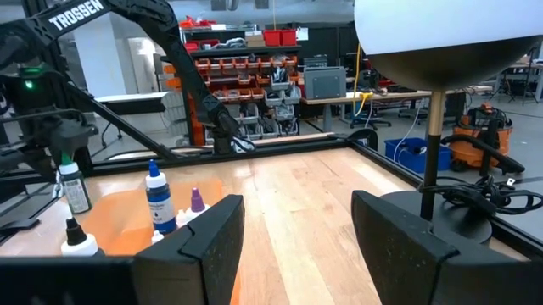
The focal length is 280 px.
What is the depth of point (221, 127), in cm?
72.9
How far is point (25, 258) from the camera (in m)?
0.035
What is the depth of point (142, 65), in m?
4.447
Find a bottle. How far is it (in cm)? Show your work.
Location: (74, 187)
Edge pixels: (64, 153), (81, 211)
Size in the image = √((81 − 64)² + (211 − 153)²) = 60 px
Real size ≈ 11.8 cm
Depth = focal length × real size ÷ size in the image = 280 × 11.8 ÷ 60 = 55.1 cm
